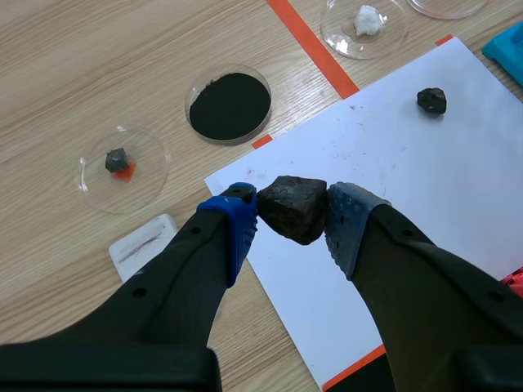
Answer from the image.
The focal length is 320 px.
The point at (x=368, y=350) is 0.0 centimeters above the table.
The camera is 28.3 centimeters above the table.
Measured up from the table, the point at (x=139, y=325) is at 21.3 centimeters.
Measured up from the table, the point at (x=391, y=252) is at 17.9 centimeters.
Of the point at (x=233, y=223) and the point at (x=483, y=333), the point at (x=233, y=223) is lower.
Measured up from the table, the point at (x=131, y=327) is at 21.3 centimeters.
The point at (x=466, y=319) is 20.3 centimeters above the table.
